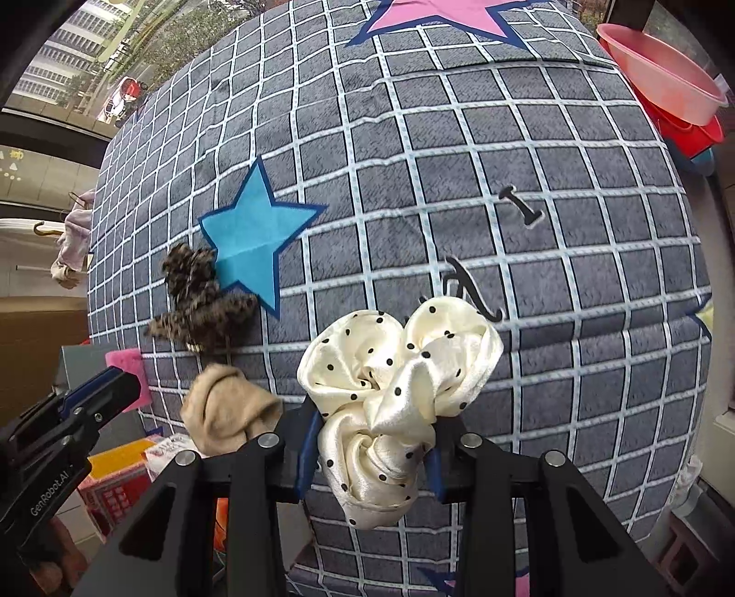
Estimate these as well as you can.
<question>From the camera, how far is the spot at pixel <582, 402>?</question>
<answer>~14.1 cm</answer>
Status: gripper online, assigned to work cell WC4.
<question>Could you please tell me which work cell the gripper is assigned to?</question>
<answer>The gripper is assigned to work cell WC4.</answer>
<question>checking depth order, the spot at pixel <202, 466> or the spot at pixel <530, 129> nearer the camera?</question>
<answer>the spot at pixel <202, 466></answer>
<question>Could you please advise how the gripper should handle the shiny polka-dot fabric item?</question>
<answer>Please hold it gently so that the jaws don't snag or pull the fabric.</answer>
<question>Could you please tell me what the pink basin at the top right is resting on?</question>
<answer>The pink basin is resting on a red container.</answer>
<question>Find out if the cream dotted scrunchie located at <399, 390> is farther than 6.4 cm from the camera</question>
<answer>yes</answer>
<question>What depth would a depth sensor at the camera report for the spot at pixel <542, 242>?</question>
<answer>~14.7 cm</answer>
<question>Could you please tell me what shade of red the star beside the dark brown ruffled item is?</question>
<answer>That star is blue, not red.</answer>
